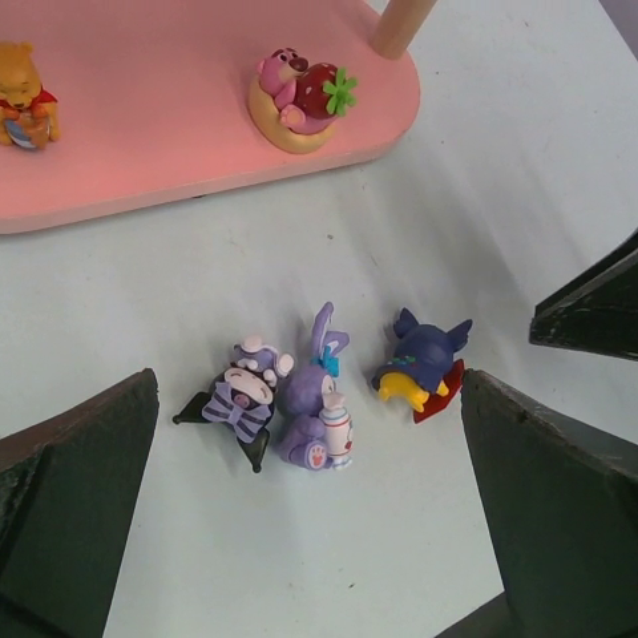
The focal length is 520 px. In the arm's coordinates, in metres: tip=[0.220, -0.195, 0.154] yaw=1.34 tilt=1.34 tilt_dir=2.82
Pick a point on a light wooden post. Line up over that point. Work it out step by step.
Light wooden post: pixel (395, 40)
Where the gripper would land: (209, 467)
Offset right in the picture ≈ 0.107 m
Offset up in the picture ≈ 0.319 m
Picture right, in the arm's axes = (cos(yaw), sin(yaw)) = (cos(1.34), sin(1.34)) = (0.229, 0.973)
Picture up, in the arm's axes = (-sin(yaw), cos(yaw)) = (-0.973, 0.229)
Move = offset right × picture right + offset up × picture up = 0.107 × (0.229, 0.973) + 0.319 × (-0.973, 0.229) = (-0.286, 0.177) m
Goal = tip + move = (0.220, -0.195) + (-0.286, 0.177) = (-0.066, -0.018) m
Distance to move = √((-0.286)² + 0.177²) = 0.336 m
Already lined up (within 0.02 m)? 0.336 ≥ 0.02, so no
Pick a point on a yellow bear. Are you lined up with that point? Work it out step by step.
Yellow bear: pixel (20, 106)
Where the gripper would land: (209, 467)
Offset right in the picture ≈ -0.116 m
Offset up in the picture ≈ 0.152 m
Picture right, in the arm's axes = (cos(yaw), sin(yaw)) = (cos(1.34), sin(1.34)) = (0.229, 0.973)
Picture up, in the arm's axes = (-sin(yaw), cos(yaw)) = (-0.973, 0.229)
Move = offset right × picture right + offset up × picture up = -0.116 × (0.229, 0.973) + 0.152 × (-0.973, 0.229) = (-0.174, -0.078) m
Goal = tip + move = (0.220, -0.195) + (-0.174, -0.078) = (0.046, -0.273) m
Distance to move = √((-0.174)² + (-0.078)²) = 0.191 m
Lined up (within 0.02 m)? 0.191 ≥ 0.02, so no
